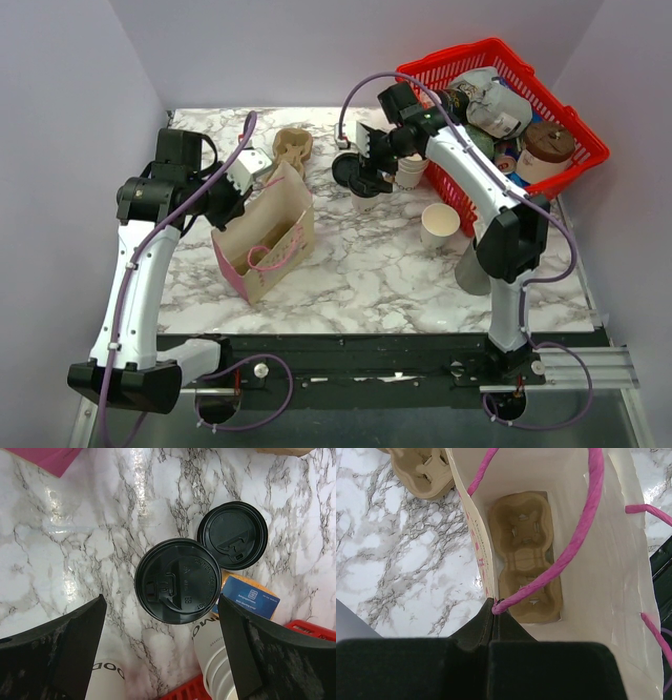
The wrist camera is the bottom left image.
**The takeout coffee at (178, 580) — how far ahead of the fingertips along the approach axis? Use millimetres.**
45 millimetres along the approach axis.

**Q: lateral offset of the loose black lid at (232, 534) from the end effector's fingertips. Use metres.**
Probably 0.097 metres right.

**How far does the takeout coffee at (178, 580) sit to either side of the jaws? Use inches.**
It comes to 0.6 inches right.

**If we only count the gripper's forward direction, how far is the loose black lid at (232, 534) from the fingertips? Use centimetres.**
Roughly 15.0 centimetres.

